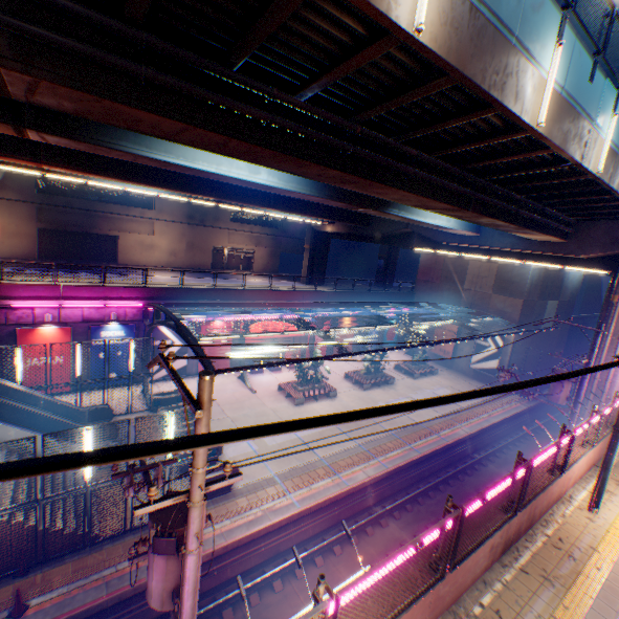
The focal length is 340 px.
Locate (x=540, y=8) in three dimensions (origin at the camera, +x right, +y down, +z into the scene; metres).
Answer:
(5.08, -6.60, 7.15)

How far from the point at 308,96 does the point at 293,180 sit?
273 inches

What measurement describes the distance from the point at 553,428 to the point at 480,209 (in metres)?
25.2

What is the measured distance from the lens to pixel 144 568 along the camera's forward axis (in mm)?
11964

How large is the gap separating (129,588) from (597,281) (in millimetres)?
84284

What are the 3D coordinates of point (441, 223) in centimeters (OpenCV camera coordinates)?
(852, -556, 2139)

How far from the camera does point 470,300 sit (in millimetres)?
35246

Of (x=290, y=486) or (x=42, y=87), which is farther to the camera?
(x=290, y=486)

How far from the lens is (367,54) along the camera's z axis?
599cm

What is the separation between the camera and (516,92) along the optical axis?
7.44m

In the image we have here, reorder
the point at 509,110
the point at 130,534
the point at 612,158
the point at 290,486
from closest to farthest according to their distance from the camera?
the point at 509,110
the point at 612,158
the point at 130,534
the point at 290,486

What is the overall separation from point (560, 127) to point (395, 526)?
17623 millimetres

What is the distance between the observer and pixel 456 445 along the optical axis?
2312cm

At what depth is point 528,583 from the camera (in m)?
6.47

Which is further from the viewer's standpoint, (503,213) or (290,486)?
(290,486)

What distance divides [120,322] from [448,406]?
84.3 feet

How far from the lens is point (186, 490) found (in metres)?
5.00

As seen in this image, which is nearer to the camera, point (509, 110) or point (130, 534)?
point (509, 110)

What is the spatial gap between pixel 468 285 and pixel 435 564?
3458 centimetres

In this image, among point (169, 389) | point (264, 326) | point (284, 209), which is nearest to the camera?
point (169, 389)

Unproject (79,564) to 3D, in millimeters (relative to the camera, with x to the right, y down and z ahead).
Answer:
(-7912, 8732, 11817)

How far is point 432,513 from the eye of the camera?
17.7 meters

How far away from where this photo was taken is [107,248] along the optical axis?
40.8 meters
